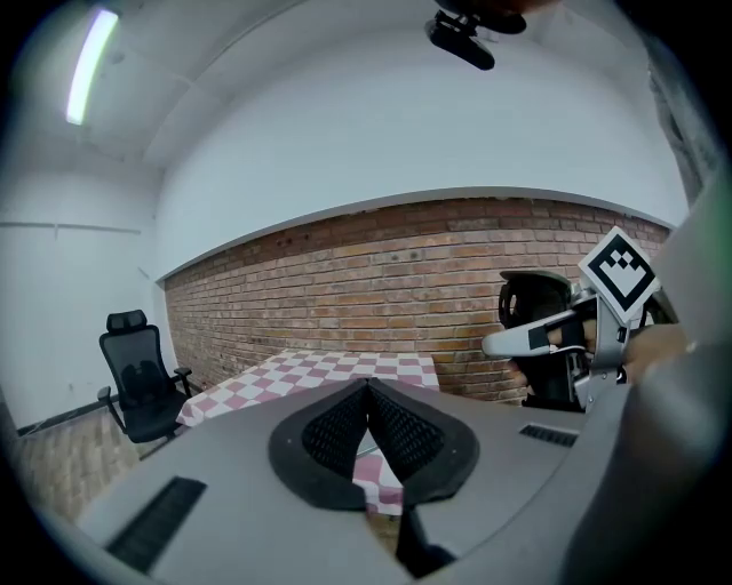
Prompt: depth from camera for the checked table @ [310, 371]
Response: 0.664 m

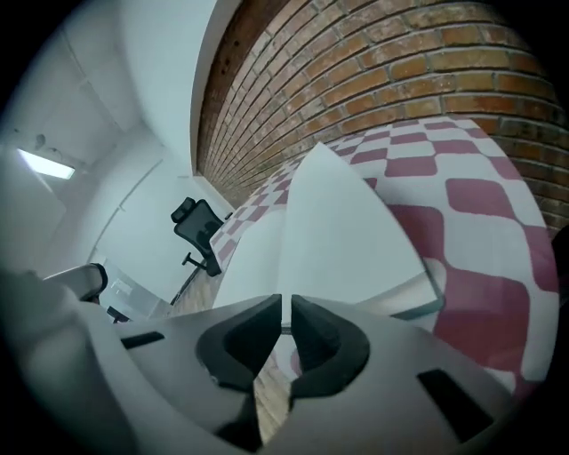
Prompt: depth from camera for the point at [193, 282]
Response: 2.525 m

